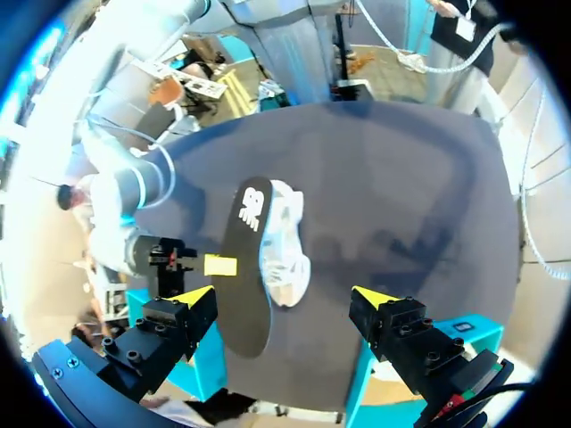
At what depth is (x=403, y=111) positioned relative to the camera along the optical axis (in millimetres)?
424

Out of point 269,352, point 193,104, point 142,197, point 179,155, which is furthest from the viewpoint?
point 193,104

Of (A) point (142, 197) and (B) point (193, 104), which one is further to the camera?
(B) point (193, 104)

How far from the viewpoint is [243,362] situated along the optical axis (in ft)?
1.475

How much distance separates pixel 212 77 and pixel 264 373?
9.748ft

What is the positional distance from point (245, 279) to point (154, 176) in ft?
1.046

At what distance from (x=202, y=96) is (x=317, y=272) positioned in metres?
2.197

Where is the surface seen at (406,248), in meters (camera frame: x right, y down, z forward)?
(0.292, 0.071, 0.379)

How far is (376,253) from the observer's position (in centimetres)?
40.1

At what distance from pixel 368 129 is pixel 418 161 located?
0.169 meters

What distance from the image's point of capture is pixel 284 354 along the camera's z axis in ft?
1.379

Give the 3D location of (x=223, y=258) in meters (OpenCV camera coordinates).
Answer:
(-0.077, 0.051, 0.229)

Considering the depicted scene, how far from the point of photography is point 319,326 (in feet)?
1.342

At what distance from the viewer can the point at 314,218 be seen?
1.507ft

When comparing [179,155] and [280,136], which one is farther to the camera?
[179,155]

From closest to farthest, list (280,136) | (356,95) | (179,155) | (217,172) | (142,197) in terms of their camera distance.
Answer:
(142,197), (280,136), (217,172), (179,155), (356,95)

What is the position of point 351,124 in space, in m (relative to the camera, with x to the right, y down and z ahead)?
(0.191, -0.269, 0.468)

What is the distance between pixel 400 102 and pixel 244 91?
1760 millimetres

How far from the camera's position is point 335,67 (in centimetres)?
69.0

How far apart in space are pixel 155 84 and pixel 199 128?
743 mm

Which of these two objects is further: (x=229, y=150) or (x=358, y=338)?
(x=229, y=150)

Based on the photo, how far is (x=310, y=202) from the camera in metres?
0.469

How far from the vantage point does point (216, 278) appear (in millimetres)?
246
